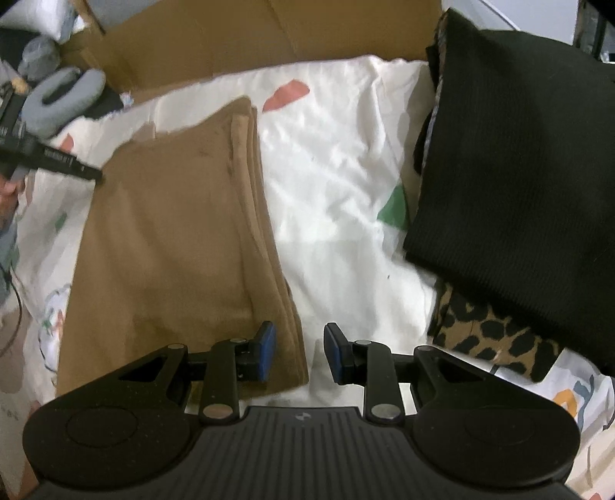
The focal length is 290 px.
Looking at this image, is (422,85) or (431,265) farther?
(422,85)

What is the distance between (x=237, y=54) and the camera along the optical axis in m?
0.40

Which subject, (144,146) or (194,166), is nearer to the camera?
(194,166)

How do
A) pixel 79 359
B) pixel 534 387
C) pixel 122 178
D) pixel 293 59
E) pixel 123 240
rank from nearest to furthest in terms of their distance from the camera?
pixel 534 387 → pixel 79 359 → pixel 123 240 → pixel 122 178 → pixel 293 59

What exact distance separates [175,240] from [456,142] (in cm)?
24.2

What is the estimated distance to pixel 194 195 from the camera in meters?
0.26

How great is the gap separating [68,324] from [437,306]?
0.36 metres

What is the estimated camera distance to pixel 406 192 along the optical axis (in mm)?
217

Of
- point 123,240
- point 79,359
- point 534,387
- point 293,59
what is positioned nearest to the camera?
point 534,387

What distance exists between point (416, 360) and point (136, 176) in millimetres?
363

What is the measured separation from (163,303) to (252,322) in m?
0.09

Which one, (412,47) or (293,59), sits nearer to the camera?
(412,47)

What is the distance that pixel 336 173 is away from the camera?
0.25m

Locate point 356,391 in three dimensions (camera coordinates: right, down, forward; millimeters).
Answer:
(31, 83, 167)

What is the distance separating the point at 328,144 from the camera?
0.27m

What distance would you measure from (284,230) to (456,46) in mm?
208

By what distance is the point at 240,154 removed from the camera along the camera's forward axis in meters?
0.26

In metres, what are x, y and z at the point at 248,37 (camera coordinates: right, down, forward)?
(-0.097, -0.365, 0.359)

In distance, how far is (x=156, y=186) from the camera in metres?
0.29

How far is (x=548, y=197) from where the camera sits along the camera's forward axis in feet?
0.40

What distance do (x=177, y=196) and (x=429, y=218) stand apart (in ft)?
0.78

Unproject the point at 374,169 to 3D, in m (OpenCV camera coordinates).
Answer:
(0.058, -0.078, 0.235)

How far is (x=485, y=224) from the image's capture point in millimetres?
146
